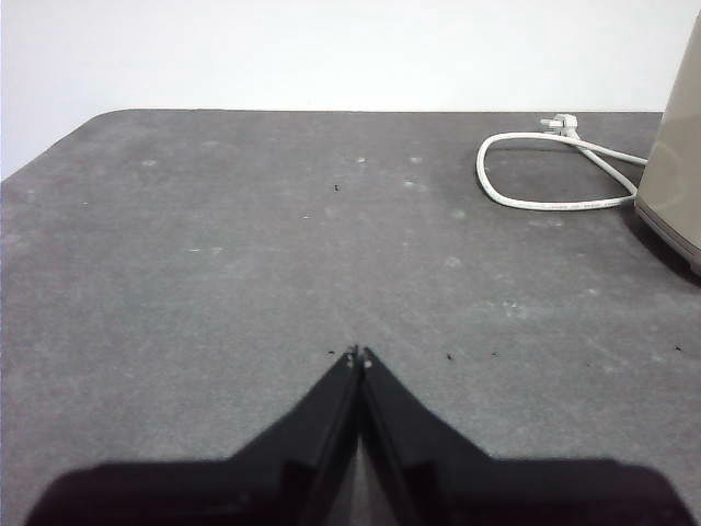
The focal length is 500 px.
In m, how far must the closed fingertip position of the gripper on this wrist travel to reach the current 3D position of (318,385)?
0.027

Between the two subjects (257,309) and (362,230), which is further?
(362,230)

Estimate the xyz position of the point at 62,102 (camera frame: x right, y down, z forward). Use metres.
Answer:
(-0.426, -0.233, 0.720)

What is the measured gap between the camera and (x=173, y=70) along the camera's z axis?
706mm

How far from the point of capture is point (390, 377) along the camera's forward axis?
10.9 cm

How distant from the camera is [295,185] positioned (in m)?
0.516

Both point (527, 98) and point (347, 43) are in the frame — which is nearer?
point (347, 43)

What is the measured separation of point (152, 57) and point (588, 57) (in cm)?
62.3

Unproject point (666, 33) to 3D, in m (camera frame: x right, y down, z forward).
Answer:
(0.444, -0.332, 0.717)

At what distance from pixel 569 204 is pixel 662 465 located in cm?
28.6

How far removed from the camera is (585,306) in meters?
0.350

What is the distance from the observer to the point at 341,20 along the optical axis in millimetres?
683

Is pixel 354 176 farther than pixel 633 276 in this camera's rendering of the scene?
Yes

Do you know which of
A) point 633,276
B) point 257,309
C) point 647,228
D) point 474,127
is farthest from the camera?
point 474,127

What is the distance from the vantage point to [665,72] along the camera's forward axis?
2.458 ft

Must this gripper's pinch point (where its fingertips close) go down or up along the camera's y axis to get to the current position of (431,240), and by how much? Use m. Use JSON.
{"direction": "up", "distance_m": 0.047}

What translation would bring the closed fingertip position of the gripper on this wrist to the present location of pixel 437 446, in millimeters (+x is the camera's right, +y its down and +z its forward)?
(13, 3, -51)

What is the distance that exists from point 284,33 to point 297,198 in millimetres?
326

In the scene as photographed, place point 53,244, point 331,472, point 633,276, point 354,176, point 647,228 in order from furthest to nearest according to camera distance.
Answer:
point 354,176, point 647,228, point 53,244, point 633,276, point 331,472

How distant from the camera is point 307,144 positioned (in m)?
0.620

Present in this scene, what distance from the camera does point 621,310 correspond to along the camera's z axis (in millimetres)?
347

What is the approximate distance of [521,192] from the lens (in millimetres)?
511

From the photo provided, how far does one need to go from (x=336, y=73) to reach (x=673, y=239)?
0.503 metres

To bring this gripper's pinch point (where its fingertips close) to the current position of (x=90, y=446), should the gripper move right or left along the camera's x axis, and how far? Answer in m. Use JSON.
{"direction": "left", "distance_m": 0.134}

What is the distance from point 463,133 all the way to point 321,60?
22.9 centimetres

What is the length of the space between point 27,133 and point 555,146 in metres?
0.748

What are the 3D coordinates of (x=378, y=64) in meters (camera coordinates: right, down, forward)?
(0.029, -0.286, 0.715)
